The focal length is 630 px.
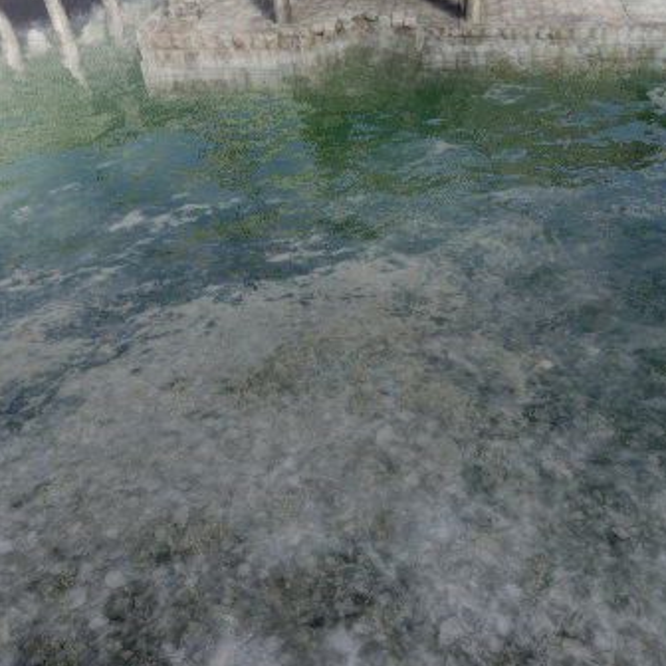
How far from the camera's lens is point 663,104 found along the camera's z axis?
13.4 m

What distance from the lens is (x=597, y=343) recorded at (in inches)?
339

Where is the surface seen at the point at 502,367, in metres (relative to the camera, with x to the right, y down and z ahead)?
(2.28, 0.44, 8.48)

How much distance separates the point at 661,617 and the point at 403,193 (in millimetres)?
8334

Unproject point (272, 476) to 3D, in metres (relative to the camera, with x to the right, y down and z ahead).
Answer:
(-0.69, 1.64, 7.42)

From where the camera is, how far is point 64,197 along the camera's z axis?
13363 millimetres

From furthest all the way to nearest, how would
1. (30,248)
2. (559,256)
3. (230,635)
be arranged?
(30,248)
(559,256)
(230,635)

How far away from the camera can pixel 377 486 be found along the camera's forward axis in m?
7.23

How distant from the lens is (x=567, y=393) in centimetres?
801

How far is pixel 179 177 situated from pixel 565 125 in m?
8.33

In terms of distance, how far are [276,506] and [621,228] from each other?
24.4ft

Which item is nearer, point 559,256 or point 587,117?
point 559,256

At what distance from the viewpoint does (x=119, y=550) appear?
22.5ft

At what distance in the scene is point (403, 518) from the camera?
22.5ft

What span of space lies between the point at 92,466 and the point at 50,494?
534mm

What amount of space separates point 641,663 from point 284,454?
4.13m

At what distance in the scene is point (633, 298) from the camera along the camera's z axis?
30.4 feet

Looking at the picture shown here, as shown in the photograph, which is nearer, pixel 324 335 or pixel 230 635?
pixel 230 635

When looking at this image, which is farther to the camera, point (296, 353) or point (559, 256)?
point (559, 256)

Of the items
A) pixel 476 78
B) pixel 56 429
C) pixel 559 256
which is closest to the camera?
pixel 56 429

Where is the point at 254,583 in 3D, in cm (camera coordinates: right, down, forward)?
(-76, 245, 640)

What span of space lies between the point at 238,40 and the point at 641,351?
39.7 feet

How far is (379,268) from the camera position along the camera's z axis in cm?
1042
